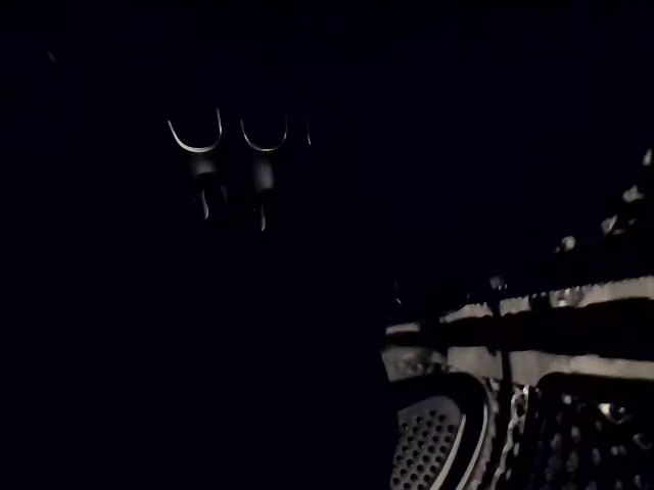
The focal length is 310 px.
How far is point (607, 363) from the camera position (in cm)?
11.0

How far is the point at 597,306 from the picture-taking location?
0.399 feet

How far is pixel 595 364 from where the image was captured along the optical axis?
0.372 feet

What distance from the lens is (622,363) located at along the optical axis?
10.5 centimetres

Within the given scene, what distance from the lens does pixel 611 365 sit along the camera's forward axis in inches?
4.28
